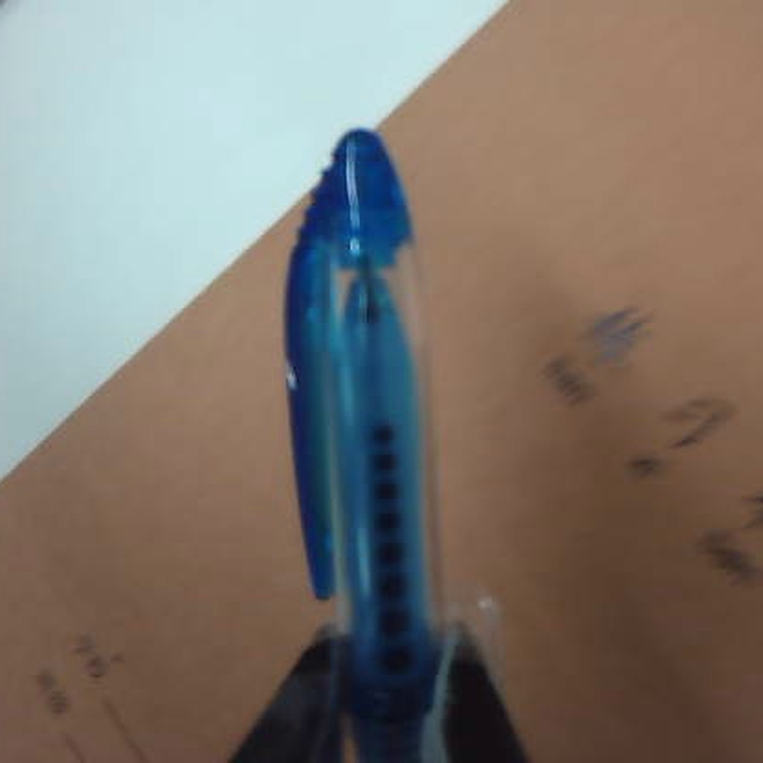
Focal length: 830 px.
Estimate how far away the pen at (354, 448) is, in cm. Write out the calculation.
True span ~ 1.4 cm
Opposite edges: (294, 454), (420, 443)
Span in pixels = sqrt((420 - 294)**2 + (454 - 443)**2) = 126 px
Distance = focal length * true span / span in pixels = 830 * 1.4 / 126 = 9.2 cm
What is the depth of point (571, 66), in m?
0.181
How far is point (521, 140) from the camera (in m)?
0.180
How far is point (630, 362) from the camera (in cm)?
16.6
